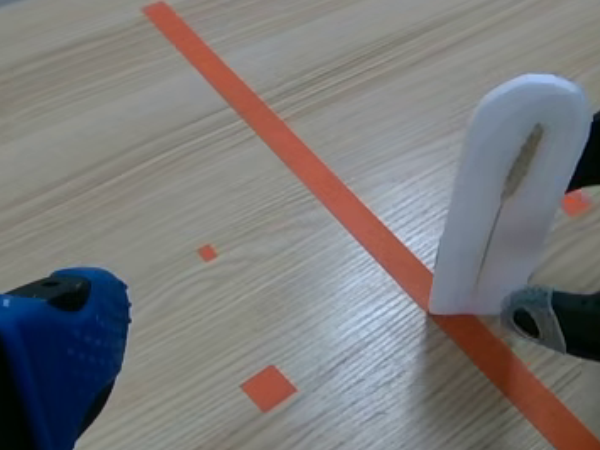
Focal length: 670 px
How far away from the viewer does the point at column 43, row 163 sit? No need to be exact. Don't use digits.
forty-two centimetres

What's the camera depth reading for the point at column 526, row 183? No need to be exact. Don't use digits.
twenty-seven centimetres

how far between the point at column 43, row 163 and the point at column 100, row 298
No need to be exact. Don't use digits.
thirty-four centimetres

